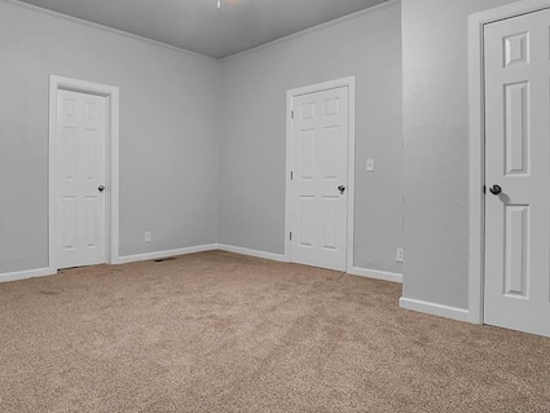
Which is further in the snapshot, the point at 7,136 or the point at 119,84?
the point at 119,84

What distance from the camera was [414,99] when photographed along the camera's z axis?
10.4 feet

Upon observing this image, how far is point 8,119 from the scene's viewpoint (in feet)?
12.9

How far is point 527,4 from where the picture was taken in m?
2.65

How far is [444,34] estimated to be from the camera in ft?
9.83

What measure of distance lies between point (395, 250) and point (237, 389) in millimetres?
2732

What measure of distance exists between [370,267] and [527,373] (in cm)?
226

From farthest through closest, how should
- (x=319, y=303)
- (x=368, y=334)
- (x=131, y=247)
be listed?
(x=131, y=247) → (x=319, y=303) → (x=368, y=334)

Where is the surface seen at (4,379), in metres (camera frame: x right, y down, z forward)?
(-1.34, 0.85, 1.99)

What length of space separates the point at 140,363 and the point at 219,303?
1.15m

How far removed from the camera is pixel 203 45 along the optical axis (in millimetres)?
5315

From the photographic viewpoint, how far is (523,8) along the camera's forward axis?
266cm

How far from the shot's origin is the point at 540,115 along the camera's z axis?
2.66 m

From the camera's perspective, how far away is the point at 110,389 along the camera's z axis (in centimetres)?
193

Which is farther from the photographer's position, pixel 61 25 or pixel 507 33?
pixel 61 25

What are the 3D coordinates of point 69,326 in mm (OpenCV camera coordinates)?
(-1404, 813, 2749)

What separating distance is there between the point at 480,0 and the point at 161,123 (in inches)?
152

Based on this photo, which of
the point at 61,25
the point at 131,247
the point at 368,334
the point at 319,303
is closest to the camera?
the point at 368,334

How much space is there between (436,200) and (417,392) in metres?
1.54

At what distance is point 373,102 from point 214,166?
260 cm

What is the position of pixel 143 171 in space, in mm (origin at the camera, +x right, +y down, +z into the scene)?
(-1717, -459, 5161)

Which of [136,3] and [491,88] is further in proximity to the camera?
[136,3]

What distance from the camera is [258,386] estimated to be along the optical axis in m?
2.00
